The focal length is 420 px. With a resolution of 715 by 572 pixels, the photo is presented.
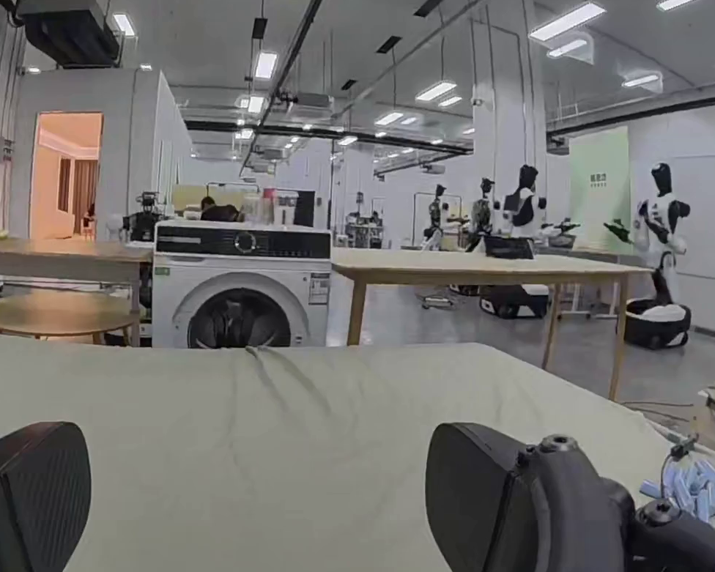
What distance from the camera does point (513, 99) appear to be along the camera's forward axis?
6251mm

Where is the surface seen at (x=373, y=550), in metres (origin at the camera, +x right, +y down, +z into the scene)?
(0.029, 0.257, 0.362)

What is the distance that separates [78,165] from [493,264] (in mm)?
6647

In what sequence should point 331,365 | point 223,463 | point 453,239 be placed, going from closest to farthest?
point 223,463, point 331,365, point 453,239

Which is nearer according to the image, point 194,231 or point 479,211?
point 194,231

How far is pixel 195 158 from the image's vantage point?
7.658 meters

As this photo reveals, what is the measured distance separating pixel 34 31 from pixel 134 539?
5940 millimetres

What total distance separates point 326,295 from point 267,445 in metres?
0.885

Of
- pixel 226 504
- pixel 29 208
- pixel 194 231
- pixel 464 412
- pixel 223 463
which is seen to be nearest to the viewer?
pixel 226 504

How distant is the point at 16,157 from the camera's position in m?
4.550

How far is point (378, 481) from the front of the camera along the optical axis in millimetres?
481

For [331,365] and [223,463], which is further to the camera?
[331,365]

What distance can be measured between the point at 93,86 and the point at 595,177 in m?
7.079

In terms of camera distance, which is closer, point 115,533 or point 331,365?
point 115,533

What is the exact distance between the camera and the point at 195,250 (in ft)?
4.015

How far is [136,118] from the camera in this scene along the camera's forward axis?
5204 mm

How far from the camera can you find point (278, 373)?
802 millimetres

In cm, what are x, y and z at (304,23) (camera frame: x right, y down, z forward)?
(-59.7, -373.4, 512.9)

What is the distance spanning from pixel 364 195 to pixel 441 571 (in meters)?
7.889

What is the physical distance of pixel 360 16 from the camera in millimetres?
7459

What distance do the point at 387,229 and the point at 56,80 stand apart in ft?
20.851

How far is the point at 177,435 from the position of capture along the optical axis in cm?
51.7

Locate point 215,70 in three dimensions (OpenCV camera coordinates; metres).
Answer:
(-2.921, -4.683, 7.821)
